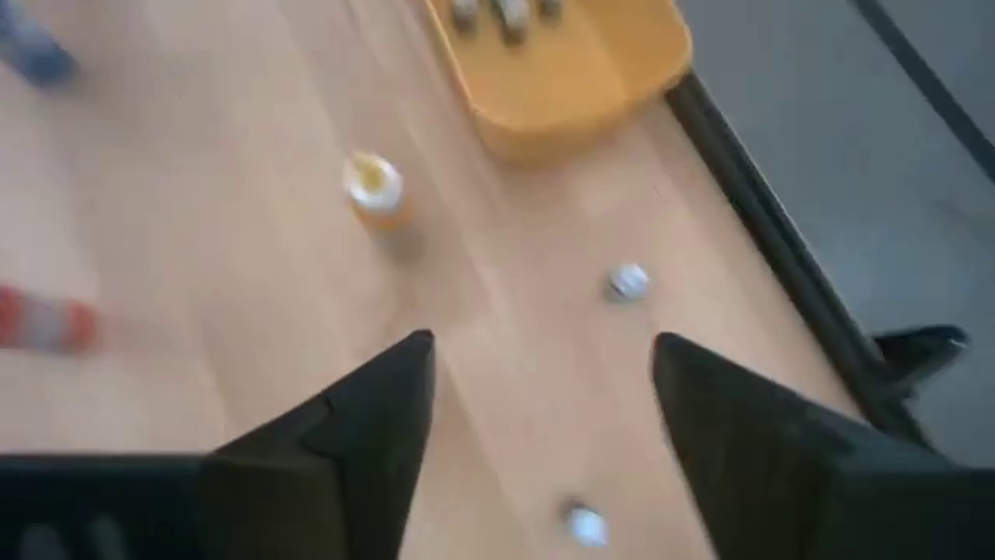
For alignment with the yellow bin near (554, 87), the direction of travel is right.
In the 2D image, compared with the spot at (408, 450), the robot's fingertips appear higher.
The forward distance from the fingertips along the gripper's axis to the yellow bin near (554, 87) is 12.5 inches.
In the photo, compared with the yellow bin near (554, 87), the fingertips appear lower.
